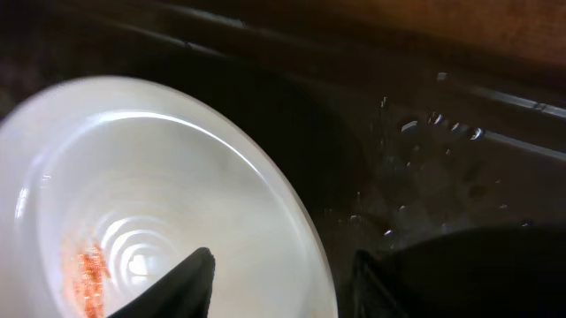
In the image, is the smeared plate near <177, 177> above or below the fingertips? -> above
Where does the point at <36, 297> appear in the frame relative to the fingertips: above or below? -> below
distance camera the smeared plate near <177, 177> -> approximately 5.3 inches
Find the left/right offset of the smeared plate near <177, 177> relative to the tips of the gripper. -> left: 1.9 inches
